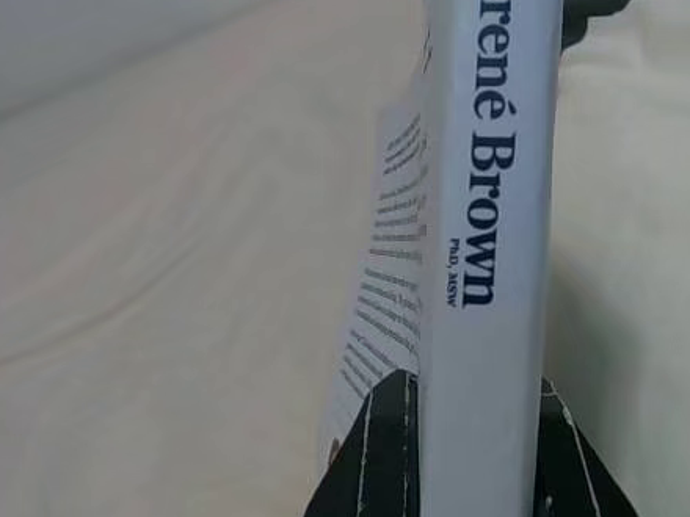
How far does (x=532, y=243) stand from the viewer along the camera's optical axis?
6.4 centimetres

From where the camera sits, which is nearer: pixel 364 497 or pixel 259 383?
pixel 364 497

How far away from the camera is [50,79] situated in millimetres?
981

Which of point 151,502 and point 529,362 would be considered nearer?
point 529,362

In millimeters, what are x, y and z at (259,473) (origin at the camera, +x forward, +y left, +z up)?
(266, 35, -90)

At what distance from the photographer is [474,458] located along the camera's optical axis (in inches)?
2.57

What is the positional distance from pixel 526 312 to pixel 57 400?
1.258 feet

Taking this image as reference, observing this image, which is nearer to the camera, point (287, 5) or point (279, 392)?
point (279, 392)

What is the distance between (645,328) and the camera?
0.209 m

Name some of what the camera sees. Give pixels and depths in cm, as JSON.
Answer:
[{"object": "white book", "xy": [494, 180], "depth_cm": 6.5}]

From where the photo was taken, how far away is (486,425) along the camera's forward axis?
0.065 metres

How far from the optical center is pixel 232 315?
36.7 cm

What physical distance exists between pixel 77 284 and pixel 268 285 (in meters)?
0.202

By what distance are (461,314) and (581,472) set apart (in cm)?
2.5

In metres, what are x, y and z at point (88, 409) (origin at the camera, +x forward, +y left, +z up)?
(0.367, 0.141, -0.084)

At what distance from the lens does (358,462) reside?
0.244 feet

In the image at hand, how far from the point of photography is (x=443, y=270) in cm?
6.7
